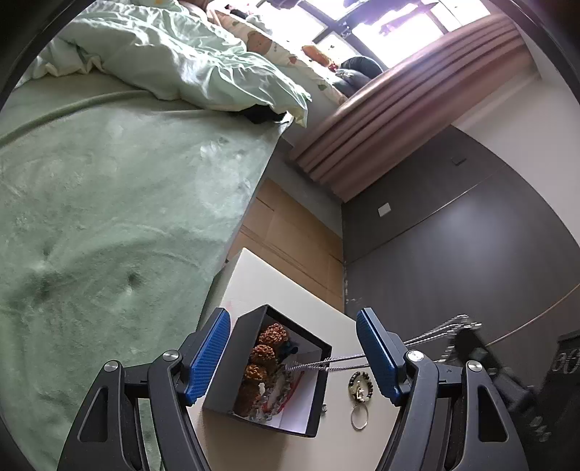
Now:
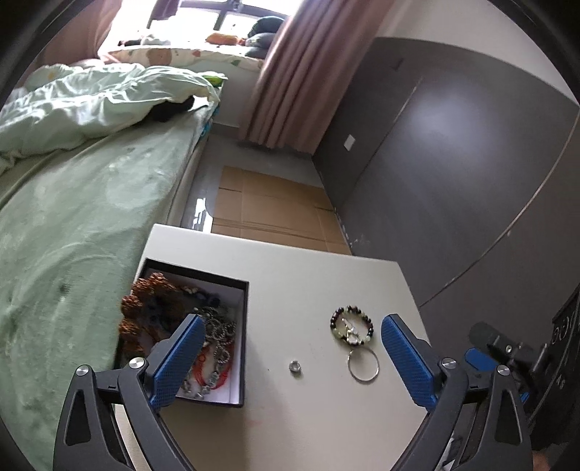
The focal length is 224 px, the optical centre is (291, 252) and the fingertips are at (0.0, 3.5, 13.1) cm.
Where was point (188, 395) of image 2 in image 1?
[254, 419]
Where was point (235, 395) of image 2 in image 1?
[291, 425]
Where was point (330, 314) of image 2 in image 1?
[350, 375]
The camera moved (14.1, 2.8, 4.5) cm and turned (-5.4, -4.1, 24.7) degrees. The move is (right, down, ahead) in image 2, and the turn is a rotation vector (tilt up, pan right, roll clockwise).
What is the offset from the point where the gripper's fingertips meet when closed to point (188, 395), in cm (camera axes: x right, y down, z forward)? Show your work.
Match in image 1: (254, 419)
Lens distortion: too large to triangulate
Depth ≈ 15.5 cm
Right of the camera ≈ -9.3 cm
Down from the camera ≈ 12.9 cm
From the fingertips = (right, down, depth) − fingertips = (-9.3, 12.9, 15.5) − (0.0, 3.5, 13.1) = (-9.3, 9.4, 2.4) cm
If I closed now, would that point be between the fingertips? no
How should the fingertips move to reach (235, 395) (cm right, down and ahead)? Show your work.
Match in image 1: (291, 425)
Lens distortion: too large to triangulate
Depth ≈ 15.0 cm
Right of the camera ≈ -4.6 cm
Down from the camera ≈ 11.7 cm
From the fingertips = (right, down, depth) − fingertips = (-4.6, 11.7, 15.0) − (0.0, 3.5, 13.1) = (-4.6, 8.2, 1.9) cm
If I closed now, would that point be between the fingertips? no
